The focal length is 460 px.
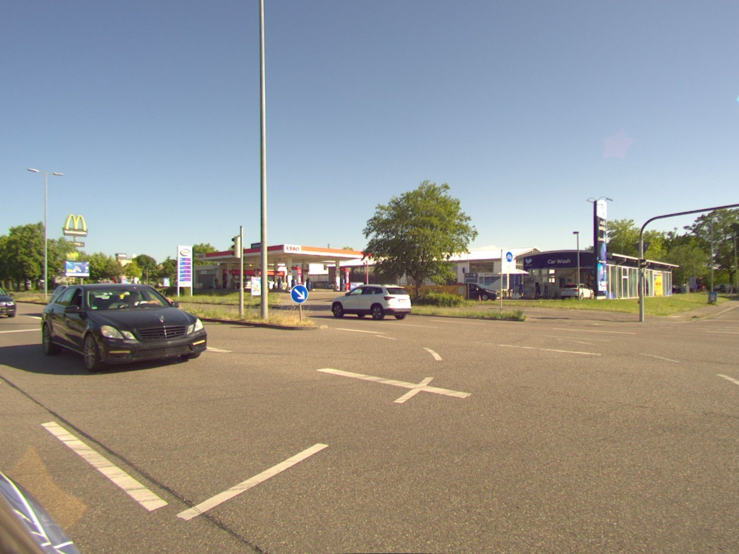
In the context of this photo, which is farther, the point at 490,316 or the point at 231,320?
the point at 490,316

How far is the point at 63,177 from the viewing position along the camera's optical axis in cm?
3910

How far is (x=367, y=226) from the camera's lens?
34164mm

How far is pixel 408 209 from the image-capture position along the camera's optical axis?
31.5 m

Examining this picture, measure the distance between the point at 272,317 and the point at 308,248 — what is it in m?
44.6

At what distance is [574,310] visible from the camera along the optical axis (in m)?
29.1

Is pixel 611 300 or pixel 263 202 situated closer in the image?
pixel 263 202

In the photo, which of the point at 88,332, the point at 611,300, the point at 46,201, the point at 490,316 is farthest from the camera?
the point at 46,201

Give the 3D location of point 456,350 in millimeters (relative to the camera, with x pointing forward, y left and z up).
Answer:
(9812, -1874, -1533)

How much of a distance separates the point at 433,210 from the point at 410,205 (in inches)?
66.4

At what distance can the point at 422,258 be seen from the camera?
108 ft

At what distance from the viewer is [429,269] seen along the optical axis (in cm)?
3394

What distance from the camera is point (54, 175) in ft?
127

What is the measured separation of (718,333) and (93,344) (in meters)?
19.2

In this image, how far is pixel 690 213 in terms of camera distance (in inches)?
852

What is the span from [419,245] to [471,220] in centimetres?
576

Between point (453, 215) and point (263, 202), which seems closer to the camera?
point (263, 202)

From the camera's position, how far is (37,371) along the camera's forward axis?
824 centimetres

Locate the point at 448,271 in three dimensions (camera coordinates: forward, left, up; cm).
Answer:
(3318, -577, 41)

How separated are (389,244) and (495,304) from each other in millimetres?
8956

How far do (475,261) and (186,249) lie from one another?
38.9 metres

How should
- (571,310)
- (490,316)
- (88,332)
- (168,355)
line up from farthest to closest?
1. (571,310)
2. (490,316)
3. (168,355)
4. (88,332)

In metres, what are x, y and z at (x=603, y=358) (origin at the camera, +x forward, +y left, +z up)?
(8.75, -4.55, -1.55)
